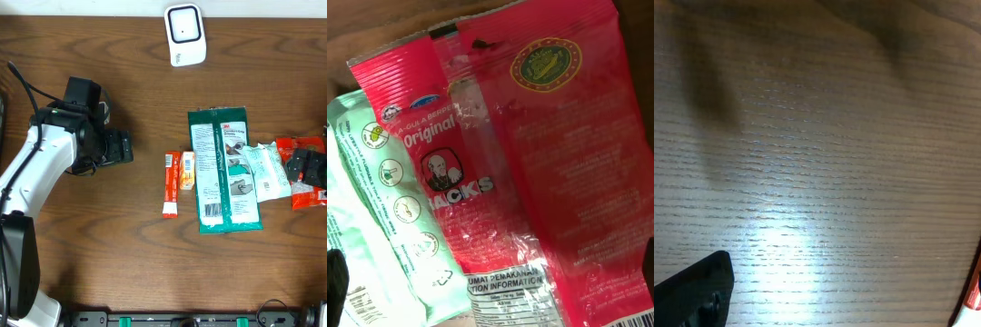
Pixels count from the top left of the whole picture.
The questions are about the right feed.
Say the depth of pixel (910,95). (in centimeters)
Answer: ~14.9 cm.
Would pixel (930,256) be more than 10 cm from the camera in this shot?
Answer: Yes.
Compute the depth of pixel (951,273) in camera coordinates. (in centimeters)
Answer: ~19.0 cm.
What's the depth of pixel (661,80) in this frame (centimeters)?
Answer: ~13.2 cm.
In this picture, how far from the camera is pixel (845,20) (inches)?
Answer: ~5.3 in.
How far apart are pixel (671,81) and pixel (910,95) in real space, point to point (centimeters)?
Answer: ~11.1 cm.
